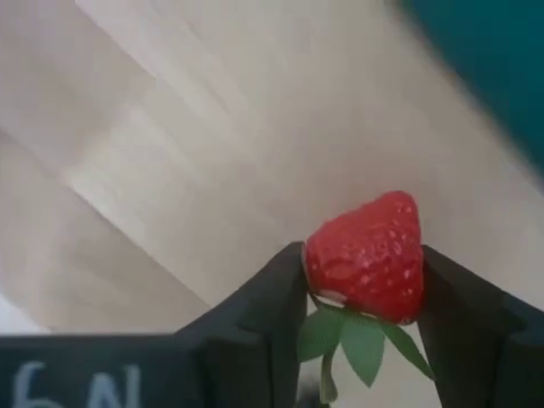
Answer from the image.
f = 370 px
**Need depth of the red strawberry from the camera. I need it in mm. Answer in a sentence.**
I'd say 87 mm.

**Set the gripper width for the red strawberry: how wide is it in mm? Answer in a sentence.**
It measures about 29 mm.

